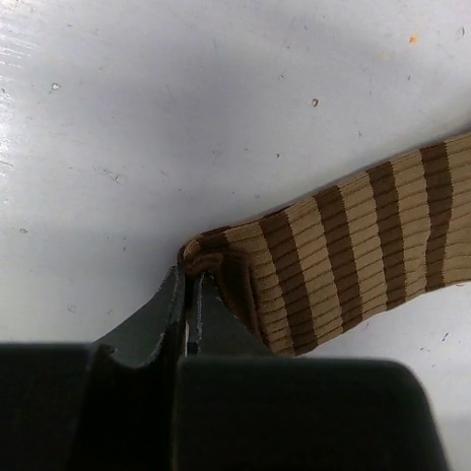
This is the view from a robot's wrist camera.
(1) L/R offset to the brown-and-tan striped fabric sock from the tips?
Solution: 10.8 cm right or so.
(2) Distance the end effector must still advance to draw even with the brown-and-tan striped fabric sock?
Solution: Looks like 3.6 cm.
